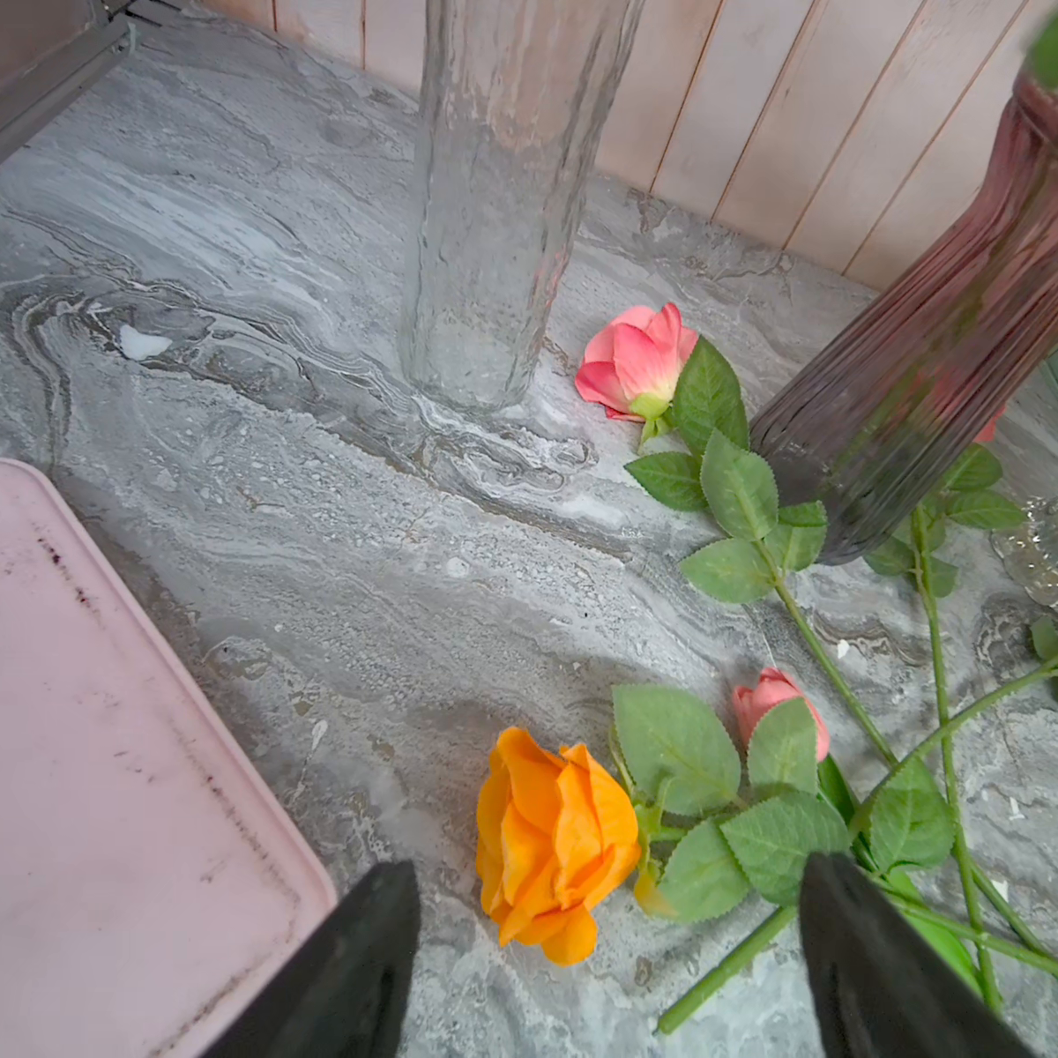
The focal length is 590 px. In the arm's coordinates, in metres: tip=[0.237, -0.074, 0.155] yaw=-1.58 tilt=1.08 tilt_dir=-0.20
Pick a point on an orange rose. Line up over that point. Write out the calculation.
Orange rose: pixel (556, 817)
Spot straight below the gripper: (484, 919)
Error right in the picture ~ 0.015 m
Error up in the picture ~ 0.024 m
Picture right, in the arm's axes = (cos(yaw), sin(yaw)) = (cos(-1.58), sin(-1.58)) = (-0.009, -1.000)
Picture up, in the arm's axes = (-sin(yaw), cos(yaw)) = (1.000, -0.009)
Move = error right * picture right + error up * picture up = 0.015 * (-0.009, -1.000) + 0.024 * (1.000, -0.009) = (0.024, -0.015) m
Target = tip + move = (0.237, -0.074) + (0.024, -0.015) = (0.261, -0.089) m
Length of the move = sqrt(0.024**2 + (-0.015)**2) = 0.028 m
Lined up already (within 0.02 m)? 0.028 >= 0.02, so no
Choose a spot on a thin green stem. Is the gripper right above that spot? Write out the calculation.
Thin green stem: pixel (756, 942)
Spot straight below the gripper: (484, 919)
Error right in the picture ~ 0.107 m
Error up in the picture ~ -0.007 m
Picture right, in the arm's axes = (cos(yaw), sin(yaw)) = (cos(-1.58), sin(-1.58)) = (-0.009, -1.000)
Picture up, in the arm's axes = (-sin(yaw), cos(yaw)) = (1.000, -0.009)
Move = error right * picture right + error up * picture up = 0.107 * (-0.009, -1.000) + (-0.007) * (1.000, -0.009) = (-0.008, -0.107) m
Target = tip + move = (0.237, -0.074) + (-0.008, -0.107) = (0.229, -0.181) m
Length of the move = sqrt((-0.008)**2 + (-0.107)**2) = 0.107 m
Lined up (within 0.02 m)? 0.107 >= 0.02, so no
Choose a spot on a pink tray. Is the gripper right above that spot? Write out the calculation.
Pink tray: pixel (56, 875)
Spot straight below the gripper: (484, 919)
Error right in the picture ~ -0.117 m
Error up in the picture ~ 0.008 m
Picture right, in the arm's axes = (cos(yaw), sin(yaw)) = (cos(-1.58), sin(-1.58)) = (-0.009, -1.000)
Picture up, in the arm's axes = (-sin(yaw), cos(yaw)) = (1.000, -0.009)
Move = error right * picture right + error up * picture up = -0.117 * (-0.009, -1.000) + 0.008 * (1.000, -0.009) = (0.009, 0.117) m
Target = tip + move = (0.237, -0.074) + (0.009, 0.117) = (0.246, 0.043) m
Length of the move = sqrt(0.009**2 + 0.117**2) = 0.117 m
Lined up (within 0.02 m)? 0.117 >= 0.02, so no
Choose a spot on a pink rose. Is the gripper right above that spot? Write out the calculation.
Pink rose: pixel (638, 350)
Spot straight below the gripper: (484, 919)
Error right in the picture ~ 0.054 m
Error up in the picture ~ 0.251 m
Picture right, in the arm's axes = (cos(yaw), sin(yaw)) = (cos(-1.58), sin(-1.58)) = (-0.009, -1.000)
Picture up, in the arm's axes = (-sin(yaw), cos(yaw)) = (1.000, -0.009)
Move = error right * picture right + error up * picture up = 0.054 * (-0.009, -1.000) + 0.251 * (1.000, -0.009) = (0.251, -0.056) m
Target = tip + move = (0.237, -0.074) + (0.251, -0.056) = (0.488, -0.130) m
Length of the move = sqrt(0.251**2 + (-0.056)**2) = 0.257 m
Lined up (within 0.02 m)? 0.257 >= 0.02, so no
